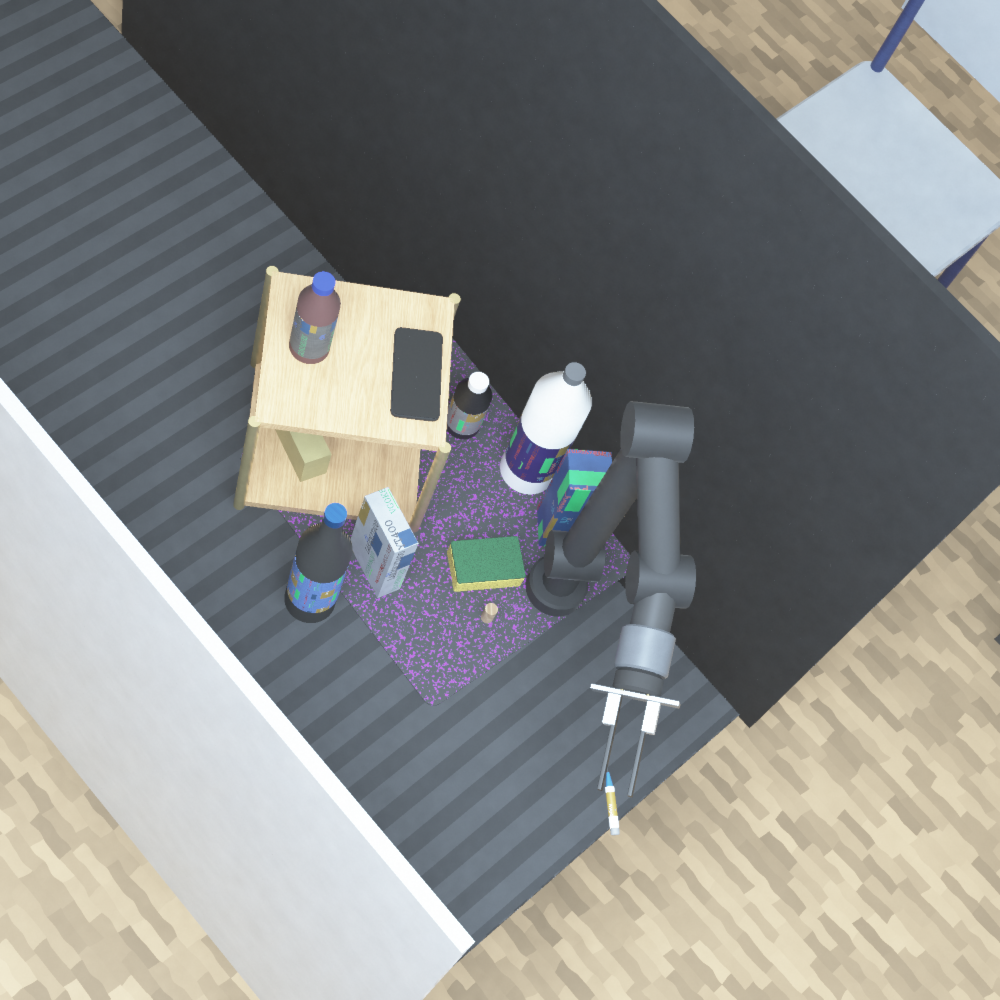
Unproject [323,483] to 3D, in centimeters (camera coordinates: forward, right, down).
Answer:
(275.2, -26.7, -2.5)

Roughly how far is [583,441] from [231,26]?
1.054 metres

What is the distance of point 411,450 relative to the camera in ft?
9.211

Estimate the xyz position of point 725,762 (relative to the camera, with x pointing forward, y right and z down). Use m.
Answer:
(3.461, 0.429, 0.499)

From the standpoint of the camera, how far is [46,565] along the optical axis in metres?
2.522

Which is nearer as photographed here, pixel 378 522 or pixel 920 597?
pixel 378 522

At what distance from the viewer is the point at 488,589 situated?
9.018ft

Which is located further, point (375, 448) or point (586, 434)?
point (586, 434)

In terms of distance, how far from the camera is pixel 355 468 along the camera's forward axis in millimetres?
2774

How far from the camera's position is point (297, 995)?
2.848 meters

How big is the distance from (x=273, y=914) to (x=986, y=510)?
74.16 inches

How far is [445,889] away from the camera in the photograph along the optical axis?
253.8 centimetres

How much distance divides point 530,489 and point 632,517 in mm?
606

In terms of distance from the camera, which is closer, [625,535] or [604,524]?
[604,524]

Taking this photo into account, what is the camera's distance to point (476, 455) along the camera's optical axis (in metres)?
2.844

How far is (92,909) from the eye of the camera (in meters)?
3.101

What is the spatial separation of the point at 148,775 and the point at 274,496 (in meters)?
0.472

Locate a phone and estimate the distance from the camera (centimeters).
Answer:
(416,374), 256.4 centimeters
